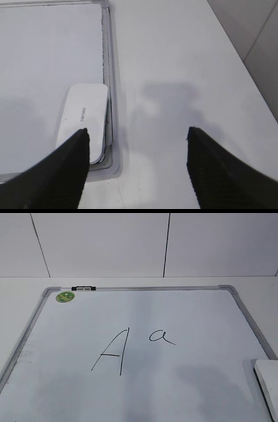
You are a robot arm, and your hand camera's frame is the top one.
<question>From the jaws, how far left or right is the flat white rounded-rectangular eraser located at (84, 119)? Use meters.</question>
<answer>0.076 left</answer>
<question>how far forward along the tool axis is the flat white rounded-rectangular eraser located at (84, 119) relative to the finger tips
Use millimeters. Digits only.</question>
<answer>177</answer>
